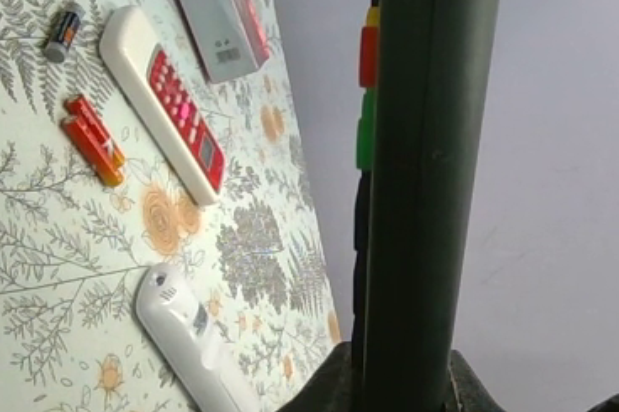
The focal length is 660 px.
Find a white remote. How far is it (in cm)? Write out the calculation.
Position in the image: (130, 49)
Endpoints: (112, 14), (216, 200)
Apparent size = sqrt((216 - 112)^2 + (200 - 14)^2) = 213 px
Real size ≈ 13.3 cm
Depth = focal length * real size / apparent size = 660 * 13.3 / 213 = 41.2 cm
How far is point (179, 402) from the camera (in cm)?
39.5
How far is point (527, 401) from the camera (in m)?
0.811
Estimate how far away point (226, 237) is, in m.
0.512
